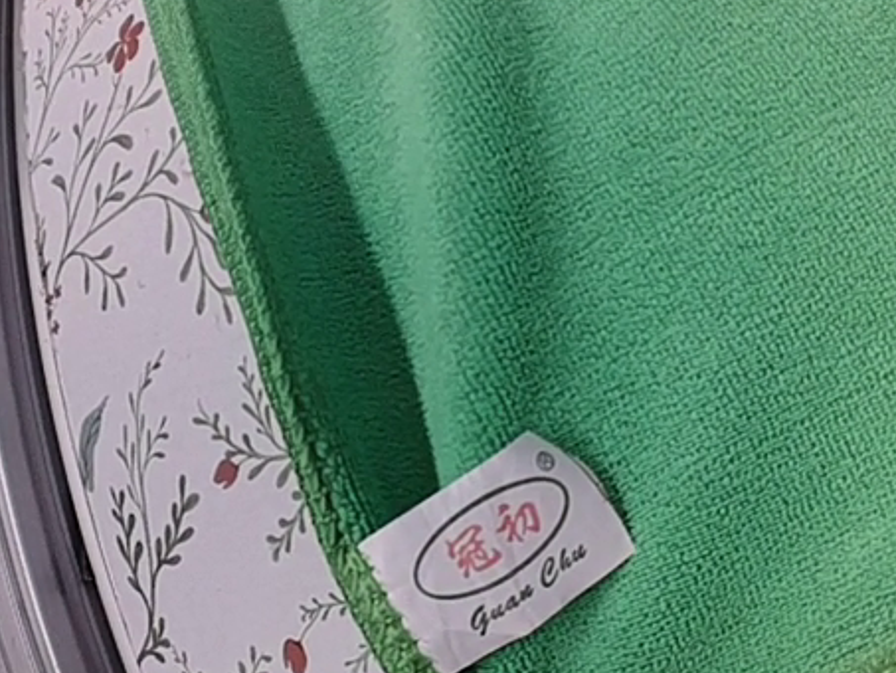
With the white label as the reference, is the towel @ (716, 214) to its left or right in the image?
right

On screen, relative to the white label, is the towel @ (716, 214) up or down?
up

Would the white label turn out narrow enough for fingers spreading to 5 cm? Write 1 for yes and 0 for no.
1

